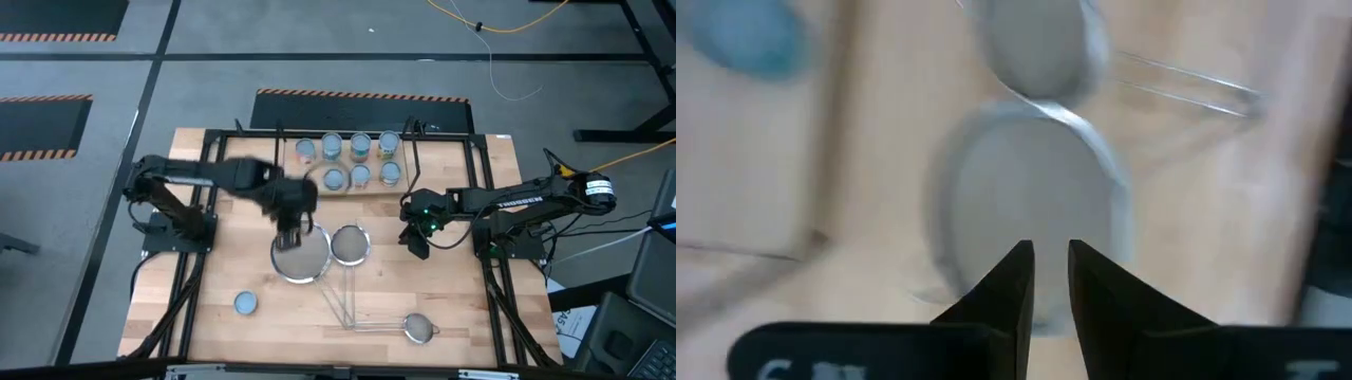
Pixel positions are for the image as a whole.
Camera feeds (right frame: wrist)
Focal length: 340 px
Distance from the fingertips to the large strainer at pixel (1030, 206): 19.6 centimeters.
